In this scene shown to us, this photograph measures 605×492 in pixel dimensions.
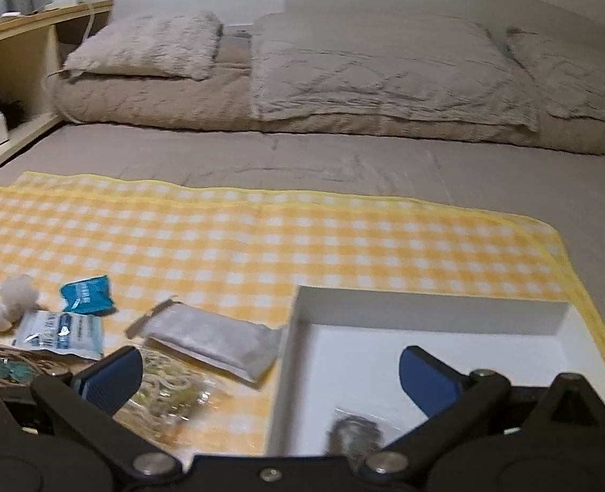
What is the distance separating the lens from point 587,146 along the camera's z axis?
834 millimetres

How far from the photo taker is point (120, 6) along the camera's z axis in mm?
1022

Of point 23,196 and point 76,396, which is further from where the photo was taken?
point 23,196

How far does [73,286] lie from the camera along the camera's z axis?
42.0 centimetres

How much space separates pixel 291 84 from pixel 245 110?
0.383 feet

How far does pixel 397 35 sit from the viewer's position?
2.964ft

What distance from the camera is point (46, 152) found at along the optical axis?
72.5 centimetres

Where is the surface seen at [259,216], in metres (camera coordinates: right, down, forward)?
(-0.062, -0.043, 0.573)

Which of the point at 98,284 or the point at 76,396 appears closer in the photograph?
the point at 76,396

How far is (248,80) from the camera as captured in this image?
34.41 inches

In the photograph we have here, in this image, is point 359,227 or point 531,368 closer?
point 531,368

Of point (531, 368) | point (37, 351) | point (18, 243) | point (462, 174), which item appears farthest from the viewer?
point (462, 174)

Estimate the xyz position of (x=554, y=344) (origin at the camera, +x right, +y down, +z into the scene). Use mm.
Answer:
(292, 111, 381)

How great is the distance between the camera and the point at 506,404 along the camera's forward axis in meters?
0.08

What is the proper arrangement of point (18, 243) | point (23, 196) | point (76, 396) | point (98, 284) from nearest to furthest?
point (76, 396), point (98, 284), point (18, 243), point (23, 196)

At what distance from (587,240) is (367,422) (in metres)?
0.53

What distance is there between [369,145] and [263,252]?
41.8cm

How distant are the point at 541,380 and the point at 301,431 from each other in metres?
0.25

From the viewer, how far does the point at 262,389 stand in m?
0.34

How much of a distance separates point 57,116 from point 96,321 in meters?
0.74

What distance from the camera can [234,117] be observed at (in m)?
0.84

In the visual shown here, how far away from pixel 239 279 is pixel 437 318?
232 mm

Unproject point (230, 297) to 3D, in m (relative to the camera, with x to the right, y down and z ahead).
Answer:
(-0.081, 0.059, 0.444)
